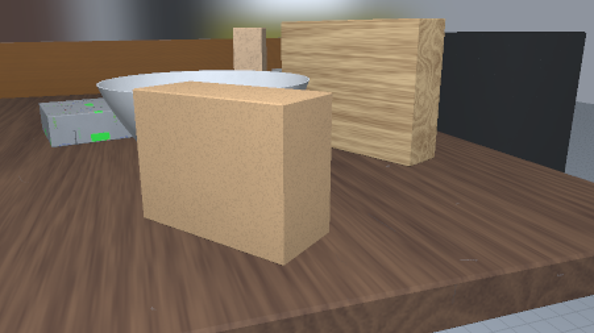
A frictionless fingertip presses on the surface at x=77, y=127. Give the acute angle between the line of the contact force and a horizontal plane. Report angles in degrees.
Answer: 0
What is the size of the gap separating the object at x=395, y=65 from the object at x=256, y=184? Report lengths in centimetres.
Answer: 16.5
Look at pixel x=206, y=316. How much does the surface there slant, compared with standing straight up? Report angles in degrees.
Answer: 90
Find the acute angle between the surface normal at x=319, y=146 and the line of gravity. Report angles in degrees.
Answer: 90
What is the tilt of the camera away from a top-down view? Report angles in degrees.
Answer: 73
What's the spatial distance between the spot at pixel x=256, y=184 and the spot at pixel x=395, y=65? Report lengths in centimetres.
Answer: 22.6
